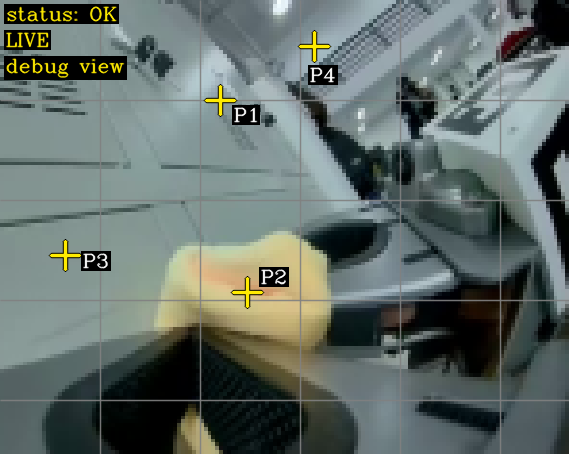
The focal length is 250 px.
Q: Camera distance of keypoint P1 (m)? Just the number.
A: 0.382
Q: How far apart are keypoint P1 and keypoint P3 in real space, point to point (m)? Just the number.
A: 0.376
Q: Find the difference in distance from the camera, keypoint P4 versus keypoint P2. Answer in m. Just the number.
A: 5.421
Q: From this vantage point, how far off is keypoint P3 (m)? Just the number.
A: 0.079
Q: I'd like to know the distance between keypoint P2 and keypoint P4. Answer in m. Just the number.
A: 6.958
